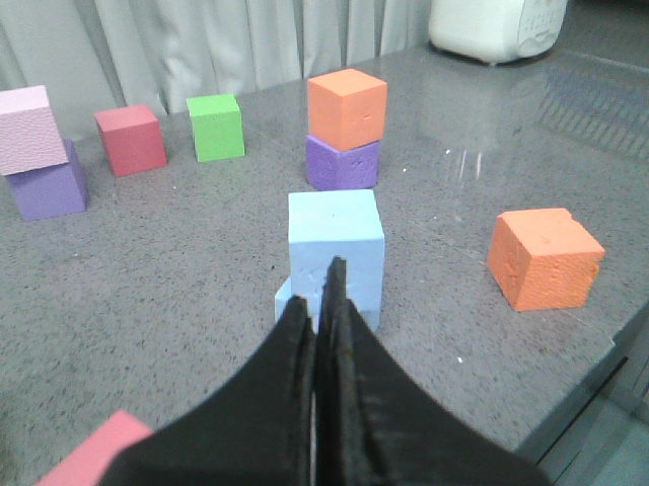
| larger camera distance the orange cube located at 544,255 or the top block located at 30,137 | The top block. |
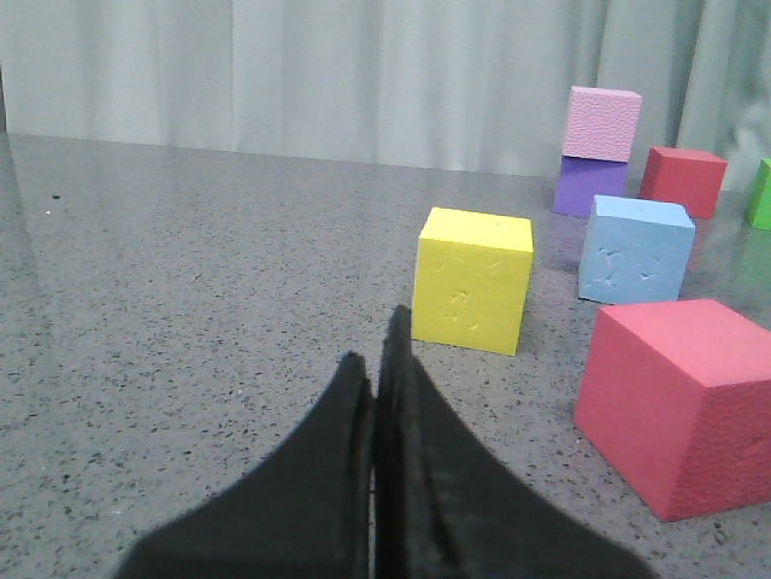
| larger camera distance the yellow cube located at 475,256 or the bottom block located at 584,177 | The bottom block. |
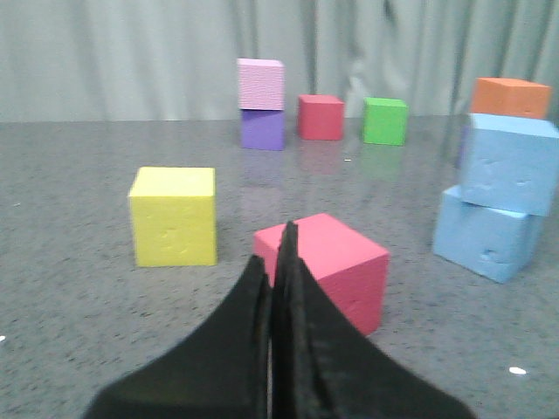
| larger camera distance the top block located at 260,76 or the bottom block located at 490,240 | The top block. |
